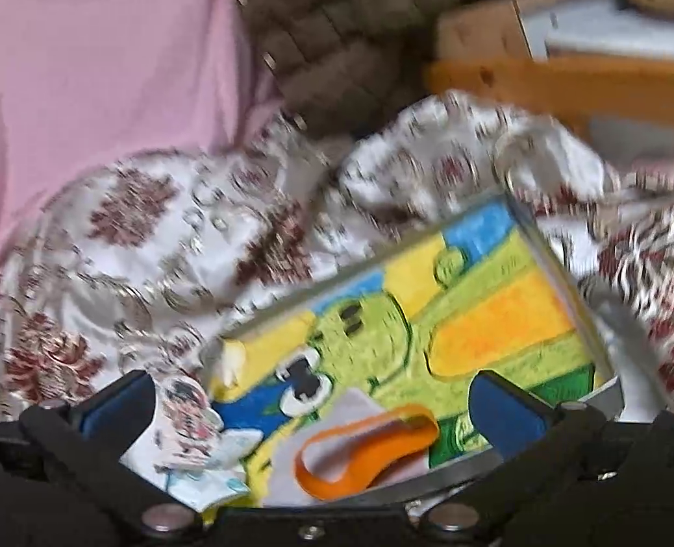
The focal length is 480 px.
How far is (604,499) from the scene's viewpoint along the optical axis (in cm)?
5.7

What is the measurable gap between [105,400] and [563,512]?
0.101 meters

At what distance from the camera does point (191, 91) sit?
103.0 centimetres

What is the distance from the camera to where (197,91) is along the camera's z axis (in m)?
1.034

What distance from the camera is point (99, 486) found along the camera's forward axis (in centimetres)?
6.2

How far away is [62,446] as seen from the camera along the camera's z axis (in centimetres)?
7.1

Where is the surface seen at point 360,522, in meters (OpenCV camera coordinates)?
(0.003, 0.034, 0.060)

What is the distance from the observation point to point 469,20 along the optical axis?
0.640 metres

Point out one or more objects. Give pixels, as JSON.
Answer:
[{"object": "pale grey cloth", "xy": [350, 409]}, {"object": "glittery card", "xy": [188, 428]}, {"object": "orange band", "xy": [370, 448]}, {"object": "shallow metal tray", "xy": [568, 285]}]

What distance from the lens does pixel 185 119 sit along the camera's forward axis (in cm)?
103.2

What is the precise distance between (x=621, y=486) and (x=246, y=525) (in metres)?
0.055

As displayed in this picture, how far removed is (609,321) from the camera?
0.984 feet

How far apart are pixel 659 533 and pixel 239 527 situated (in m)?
0.058

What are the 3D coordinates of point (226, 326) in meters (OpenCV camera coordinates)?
(-0.144, 0.068, 0.617)
